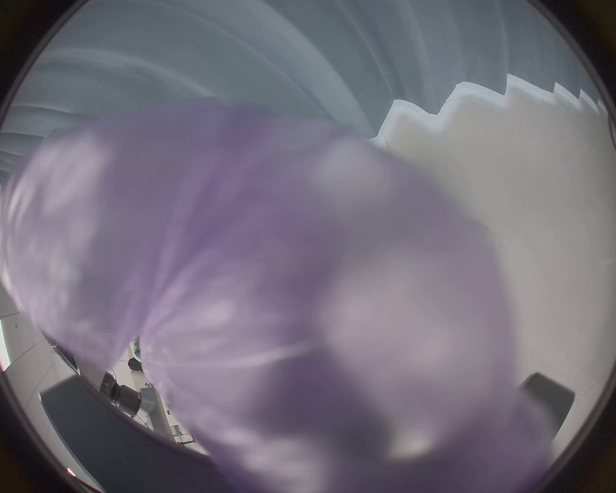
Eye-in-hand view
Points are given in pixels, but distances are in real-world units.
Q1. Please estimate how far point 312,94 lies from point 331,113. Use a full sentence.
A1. The 3D distance between point 312,94 and point 331,113 comes to 7 centimetres.

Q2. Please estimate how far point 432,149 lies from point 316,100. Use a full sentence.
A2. The 3D distance between point 432,149 and point 316,100 comes to 30 centimetres.

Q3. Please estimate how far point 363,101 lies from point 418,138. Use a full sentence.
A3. The 3D distance between point 363,101 and point 418,138 comes to 15 centimetres.

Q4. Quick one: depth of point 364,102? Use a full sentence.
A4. The estimated depth of point 364,102 from the camera is 28 centimetres.

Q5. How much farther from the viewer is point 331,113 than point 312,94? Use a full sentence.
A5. The offset in depth of point 331,113 relative to point 312,94 is 5 centimetres.

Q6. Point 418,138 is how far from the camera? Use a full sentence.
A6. The camera sees point 418,138 at a depth of 30 centimetres.

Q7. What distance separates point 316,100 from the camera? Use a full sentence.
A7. The camera sees point 316,100 at a depth of 33 centimetres.

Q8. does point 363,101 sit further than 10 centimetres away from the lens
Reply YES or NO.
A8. YES

